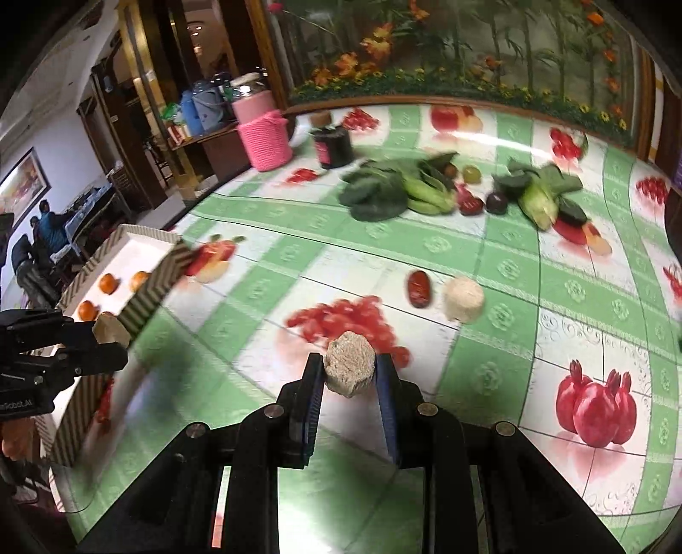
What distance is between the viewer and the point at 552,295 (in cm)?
16.5

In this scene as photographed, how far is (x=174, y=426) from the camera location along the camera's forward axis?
14.7cm

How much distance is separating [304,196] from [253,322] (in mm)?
194

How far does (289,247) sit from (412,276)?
13.2 centimetres

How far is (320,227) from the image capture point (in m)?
0.267

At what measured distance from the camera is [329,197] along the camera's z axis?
12.14 inches

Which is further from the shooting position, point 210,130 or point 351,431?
point 210,130

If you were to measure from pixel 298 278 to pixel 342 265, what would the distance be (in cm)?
3.9

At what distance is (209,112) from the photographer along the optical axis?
3.584 feet

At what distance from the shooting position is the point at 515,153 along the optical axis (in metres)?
0.305

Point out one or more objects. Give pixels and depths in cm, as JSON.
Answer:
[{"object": "tan hexagonal block", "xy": [350, 368], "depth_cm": 11.2}, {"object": "pale round block", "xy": [463, 298], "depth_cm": 15.8}, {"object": "red date", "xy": [418, 284], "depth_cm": 17.7}, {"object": "tray", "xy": [144, 247], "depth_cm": 31.4}]

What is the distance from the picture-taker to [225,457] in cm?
6.3

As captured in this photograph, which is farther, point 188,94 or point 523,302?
point 188,94

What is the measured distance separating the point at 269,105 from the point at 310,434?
461 mm

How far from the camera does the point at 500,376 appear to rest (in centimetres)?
13.9

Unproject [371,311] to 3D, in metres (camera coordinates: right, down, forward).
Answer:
(0.016, 0.013, 0.188)

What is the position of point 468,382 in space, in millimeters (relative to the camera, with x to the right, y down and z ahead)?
(73, 54, 141)

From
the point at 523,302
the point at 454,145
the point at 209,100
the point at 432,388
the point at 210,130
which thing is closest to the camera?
the point at 432,388
